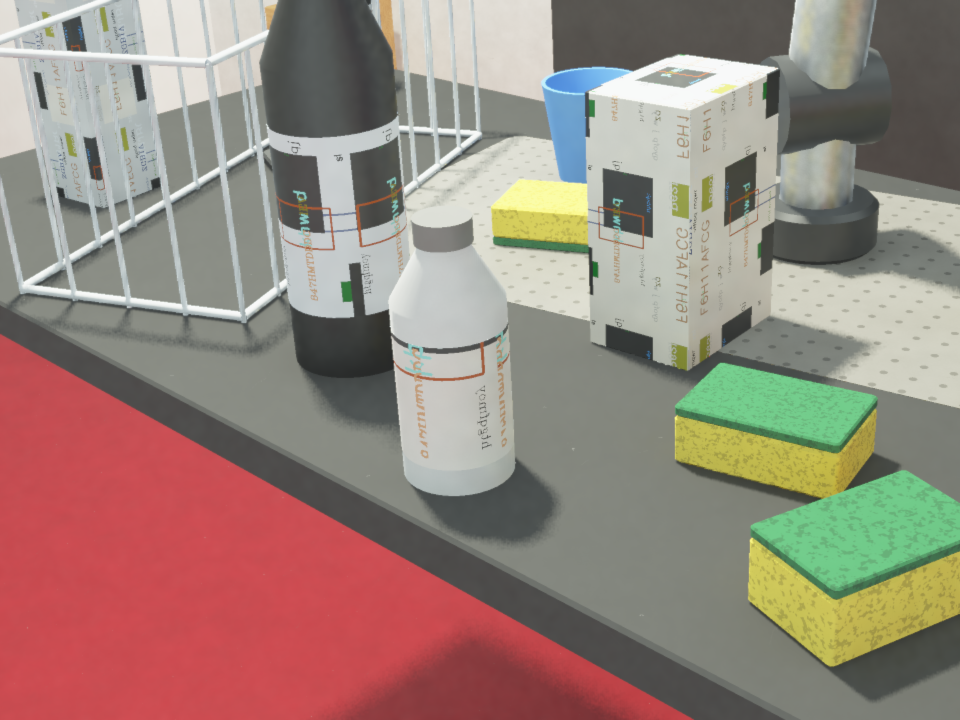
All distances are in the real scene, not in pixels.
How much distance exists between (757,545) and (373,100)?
1.109 feet

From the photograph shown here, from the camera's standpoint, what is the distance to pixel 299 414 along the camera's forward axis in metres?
0.813

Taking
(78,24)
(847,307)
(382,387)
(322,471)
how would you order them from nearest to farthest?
1. (322,471)
2. (382,387)
3. (847,307)
4. (78,24)

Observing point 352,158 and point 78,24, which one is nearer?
point 352,158

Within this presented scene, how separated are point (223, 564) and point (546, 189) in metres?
1.465

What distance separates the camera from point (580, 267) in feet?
3.232

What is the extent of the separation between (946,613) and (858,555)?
0.054 meters

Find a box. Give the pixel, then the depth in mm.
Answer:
(681, 206), 791 mm

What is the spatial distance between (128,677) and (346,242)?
145.9 cm

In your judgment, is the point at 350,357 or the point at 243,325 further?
the point at 243,325

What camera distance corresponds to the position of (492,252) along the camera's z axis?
3.345ft

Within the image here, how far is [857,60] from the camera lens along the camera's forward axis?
914 millimetres

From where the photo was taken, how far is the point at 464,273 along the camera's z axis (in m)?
0.684

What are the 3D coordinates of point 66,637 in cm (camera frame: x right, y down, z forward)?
(-64.1, 43.0, 219.1)

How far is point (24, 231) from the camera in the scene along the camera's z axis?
1.116 metres

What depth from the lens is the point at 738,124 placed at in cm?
80.6

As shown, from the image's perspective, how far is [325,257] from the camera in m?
0.818

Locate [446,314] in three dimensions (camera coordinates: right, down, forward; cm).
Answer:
(-1.6, -2.2, 68.0)
